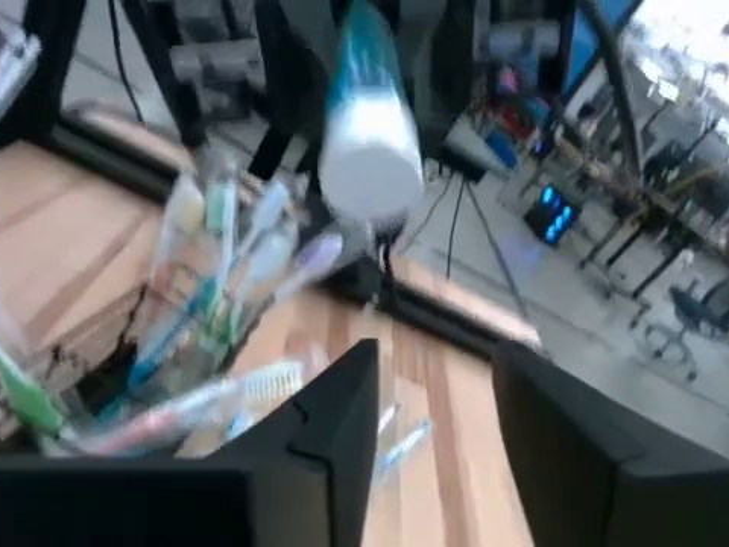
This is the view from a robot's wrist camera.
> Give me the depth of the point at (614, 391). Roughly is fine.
Approximately 122 inches
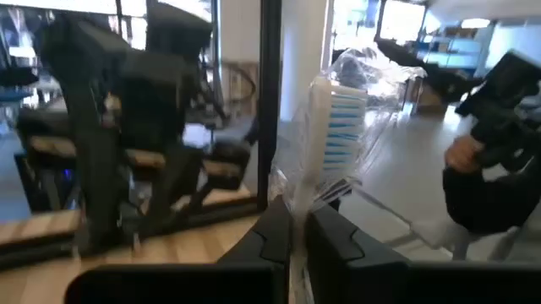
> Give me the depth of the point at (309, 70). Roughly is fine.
Approximately 171 inches
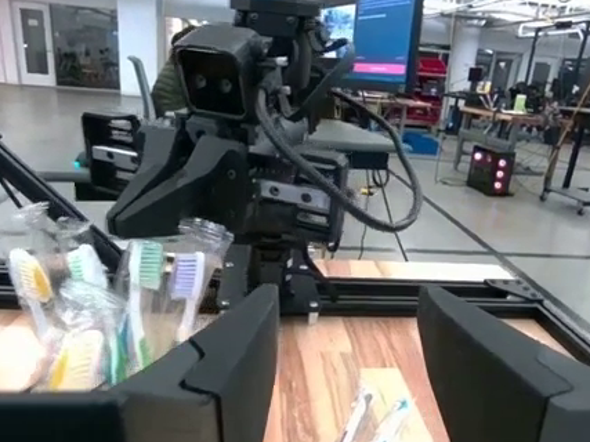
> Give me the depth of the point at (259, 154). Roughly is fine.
Approximately 11 inches
